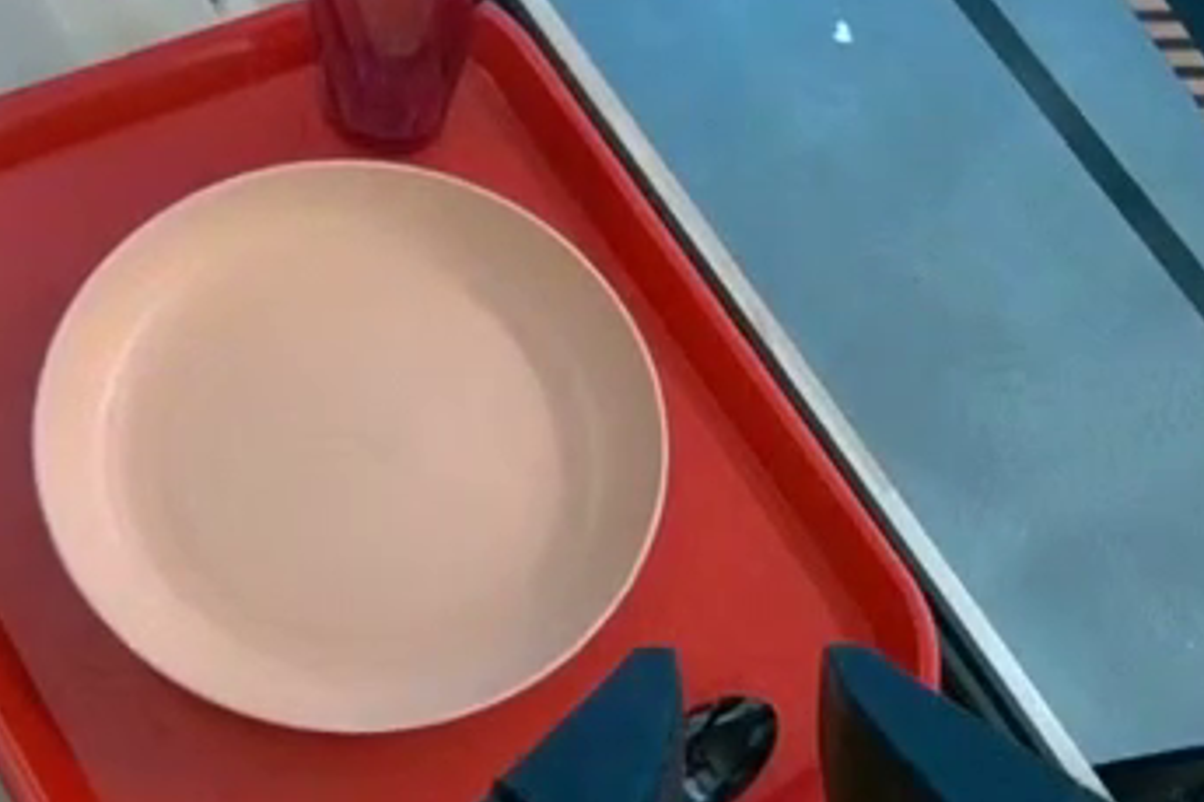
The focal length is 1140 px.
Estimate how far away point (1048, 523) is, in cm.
160.5
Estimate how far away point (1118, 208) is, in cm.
185.3
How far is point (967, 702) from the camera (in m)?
0.523
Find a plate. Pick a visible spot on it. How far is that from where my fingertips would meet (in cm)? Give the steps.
Where the fingertips would meet: pixel (765, 690), depth ≈ 10.9 cm
Plate: pixel (348, 404), depth ≈ 49.6 cm
Forward = object depth − fingertip depth = 49.6 − 10.9 = 38.7 cm
Right of the fingertips ≈ -14.5 cm
Down from the fingertips ≈ -5.9 cm
Distance = √(forward² + right² + down²) = √(38.7² + (-14.5)² + (-5.9)²) = 41.7 cm
